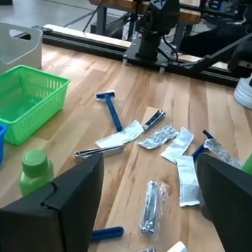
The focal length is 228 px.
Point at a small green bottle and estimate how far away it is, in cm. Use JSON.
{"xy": [34, 170], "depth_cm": 20.6}
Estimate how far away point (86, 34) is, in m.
0.794
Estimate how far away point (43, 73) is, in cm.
42.5
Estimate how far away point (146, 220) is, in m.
0.275
